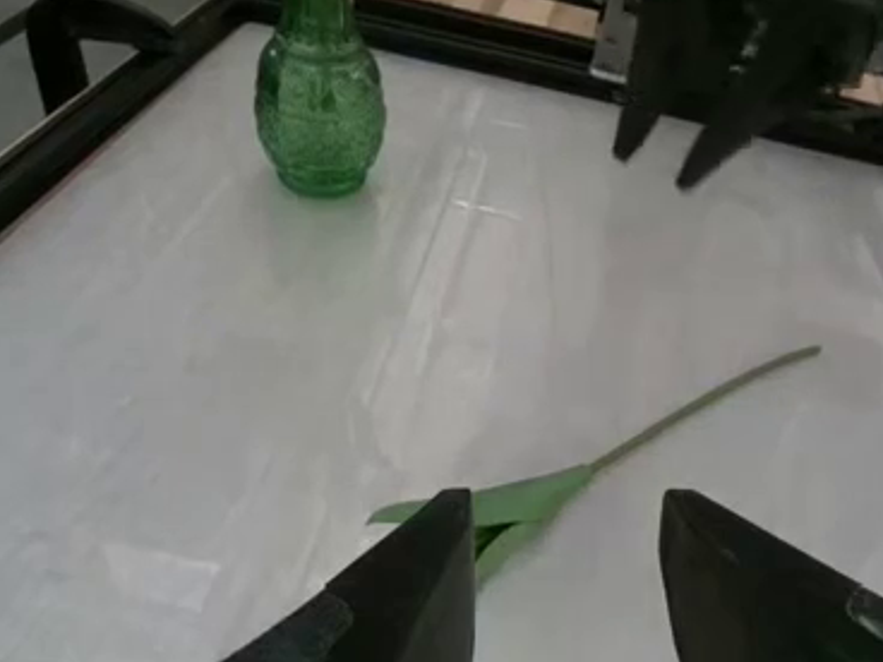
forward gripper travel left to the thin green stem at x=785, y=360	310 millimeters.
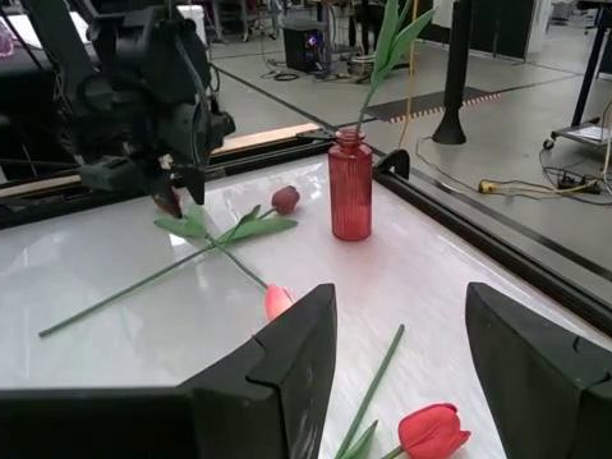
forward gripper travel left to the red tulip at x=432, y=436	119 millimeters.
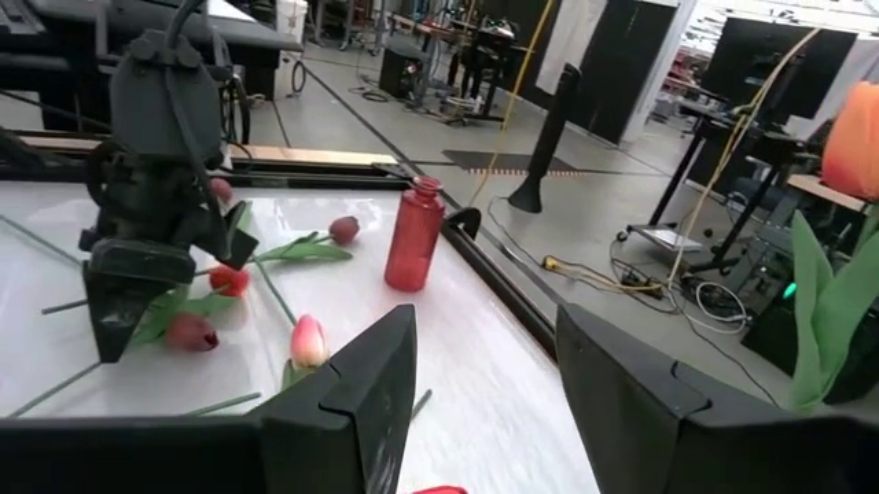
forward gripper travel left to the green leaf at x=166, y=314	245 millimeters.
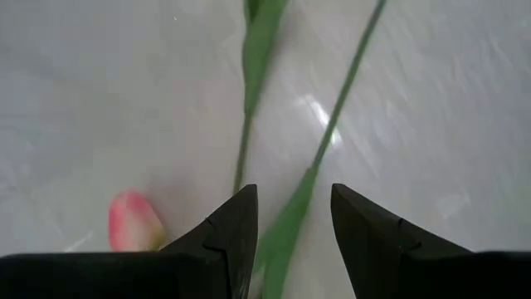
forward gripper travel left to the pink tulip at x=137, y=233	43 millimeters.
